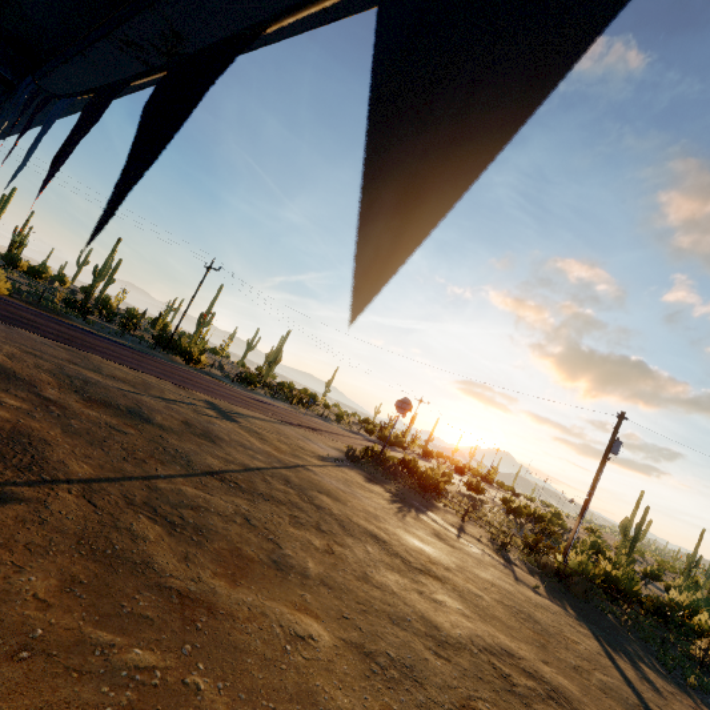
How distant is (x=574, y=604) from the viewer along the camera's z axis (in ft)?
52.7

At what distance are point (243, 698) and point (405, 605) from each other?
479cm

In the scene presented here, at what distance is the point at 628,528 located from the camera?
46310 millimetres

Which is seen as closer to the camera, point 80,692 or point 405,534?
point 80,692

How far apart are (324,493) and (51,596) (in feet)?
31.6

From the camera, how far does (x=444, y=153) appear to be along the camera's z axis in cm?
27

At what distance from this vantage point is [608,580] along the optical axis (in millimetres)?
20652

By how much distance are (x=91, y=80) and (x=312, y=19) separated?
1.67 metres

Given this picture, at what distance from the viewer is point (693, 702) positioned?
1117 centimetres

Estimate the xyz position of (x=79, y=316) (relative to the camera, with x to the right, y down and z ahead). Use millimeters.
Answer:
(-17690, -2438, 27124)

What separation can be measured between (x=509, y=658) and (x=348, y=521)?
16.3ft

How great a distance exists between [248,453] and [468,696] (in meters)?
9.48

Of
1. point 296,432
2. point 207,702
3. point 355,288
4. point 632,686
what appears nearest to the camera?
point 355,288

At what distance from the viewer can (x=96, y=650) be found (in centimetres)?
395

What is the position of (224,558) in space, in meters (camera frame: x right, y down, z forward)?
(-2.11, 3.30, 6.78)

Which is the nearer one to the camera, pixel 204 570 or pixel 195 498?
pixel 204 570

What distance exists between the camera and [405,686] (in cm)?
570

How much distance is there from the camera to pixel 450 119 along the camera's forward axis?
284 mm

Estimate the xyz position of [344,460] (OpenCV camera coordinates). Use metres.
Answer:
(-0.59, 5.73, 22.97)

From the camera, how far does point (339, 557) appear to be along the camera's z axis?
29.9 feet

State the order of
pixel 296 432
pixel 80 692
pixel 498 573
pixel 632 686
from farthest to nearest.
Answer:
pixel 296 432 > pixel 498 573 > pixel 632 686 > pixel 80 692

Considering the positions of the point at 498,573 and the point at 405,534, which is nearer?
the point at 405,534

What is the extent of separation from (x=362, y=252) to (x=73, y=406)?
12291 millimetres
